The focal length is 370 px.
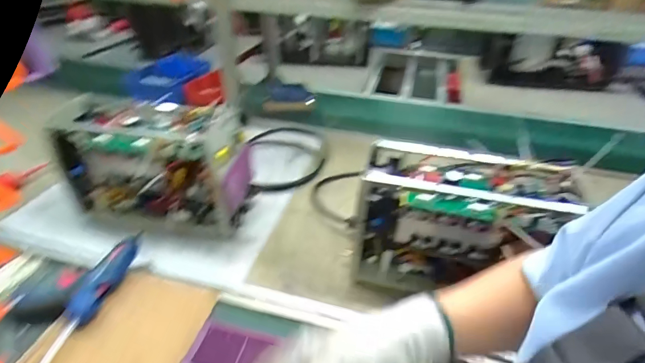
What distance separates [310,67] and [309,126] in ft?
2.036

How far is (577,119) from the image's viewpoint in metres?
1.809

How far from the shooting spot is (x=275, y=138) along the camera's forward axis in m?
1.145

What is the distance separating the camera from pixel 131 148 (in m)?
0.701

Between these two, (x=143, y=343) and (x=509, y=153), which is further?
(x=509, y=153)

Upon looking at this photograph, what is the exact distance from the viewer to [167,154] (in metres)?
0.687

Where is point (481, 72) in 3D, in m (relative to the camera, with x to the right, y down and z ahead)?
(0.803, -0.550, 1.861)

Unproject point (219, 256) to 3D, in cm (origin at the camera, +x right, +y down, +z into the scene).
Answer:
(-20.7, 15.1, 74.5)

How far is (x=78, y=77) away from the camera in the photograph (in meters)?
1.752

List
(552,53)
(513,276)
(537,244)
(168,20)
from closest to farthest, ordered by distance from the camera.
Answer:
(513,276), (537,244), (168,20), (552,53)

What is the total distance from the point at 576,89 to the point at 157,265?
188.1 cm

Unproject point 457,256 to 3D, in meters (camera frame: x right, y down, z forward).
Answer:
(0.228, 0.127, 0.623)

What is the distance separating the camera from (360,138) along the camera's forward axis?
1108 millimetres

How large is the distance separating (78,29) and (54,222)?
5.488ft

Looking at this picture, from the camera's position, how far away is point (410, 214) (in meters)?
0.597

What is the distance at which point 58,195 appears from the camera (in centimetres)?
79.8

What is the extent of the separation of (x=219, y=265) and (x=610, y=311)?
0.641m

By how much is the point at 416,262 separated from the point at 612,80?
1774mm

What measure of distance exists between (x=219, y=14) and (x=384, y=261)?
0.816m

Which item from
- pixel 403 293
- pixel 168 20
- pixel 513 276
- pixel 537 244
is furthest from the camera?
pixel 168 20

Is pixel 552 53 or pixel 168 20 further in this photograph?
pixel 552 53

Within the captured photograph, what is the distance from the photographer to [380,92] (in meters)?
1.437

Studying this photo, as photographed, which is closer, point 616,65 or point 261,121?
point 261,121
